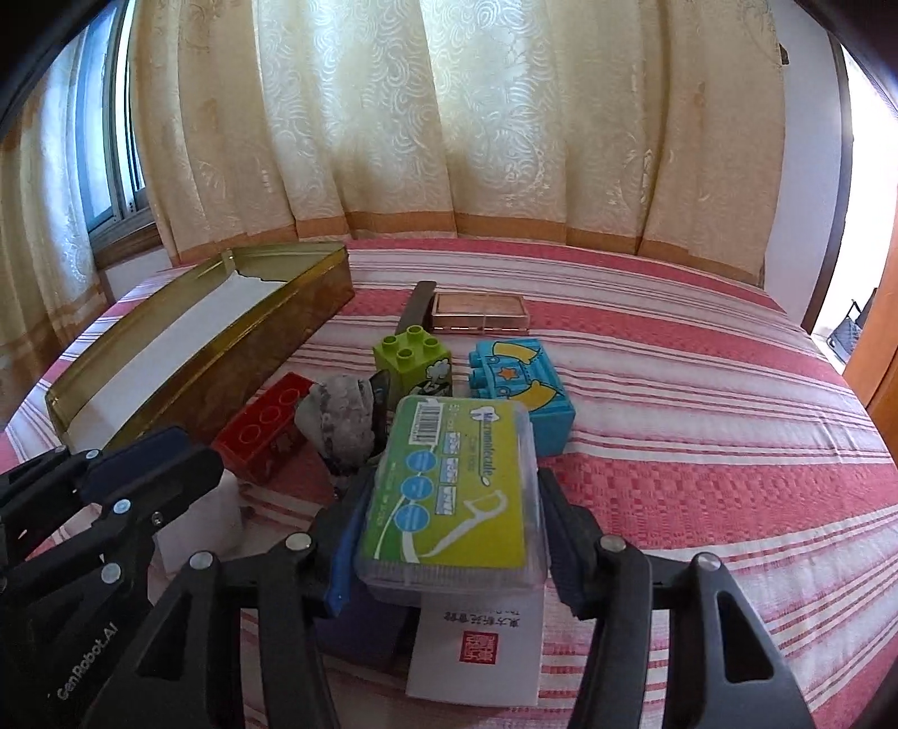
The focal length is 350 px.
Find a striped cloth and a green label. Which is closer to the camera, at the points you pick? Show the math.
Striped cloth: pixel (715, 434), depth ~ 17.5 cm
Green label: pixel (447, 504), depth ~ 9.4 cm
Compare the depths: 9.4 < 17.5
Closer: green label
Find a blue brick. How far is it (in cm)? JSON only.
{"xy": [506, 368], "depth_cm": 17.8}
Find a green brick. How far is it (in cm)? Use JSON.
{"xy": [416, 360], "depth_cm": 17.4}
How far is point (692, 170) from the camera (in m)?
0.305
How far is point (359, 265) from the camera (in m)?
0.378
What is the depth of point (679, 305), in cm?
30.9
